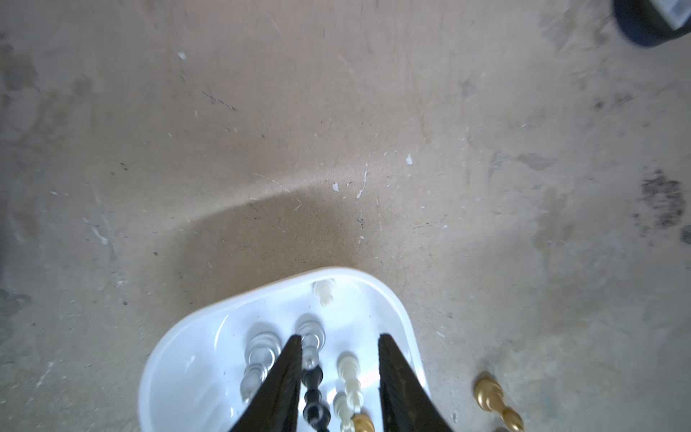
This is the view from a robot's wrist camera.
**How far away from the viewer does the spot at pixel column 211, row 337 sit? (in inches)**
7.6 inches.

**Quick one: depth of the spot at pixel column 397, row 108? (in inches)**
8.7 inches.

**Please tell me the depth of the spot at pixel column 204, row 249 as seen from the camera. (in inches)**
7.9 inches.

**How far is the spot at pixel column 397, row 108 away from the spot at pixel column 211, row 337? (in inches)**
9.5 inches.

**How far would I have to move to get from the spot at pixel column 204, row 249 to the spot at pixel column 251, row 227 in a straight line? (in inches)**
1.6 inches.

**How much distance separates the camera from the spot at pixel column 191, row 99? (in inches)**
8.0 inches.

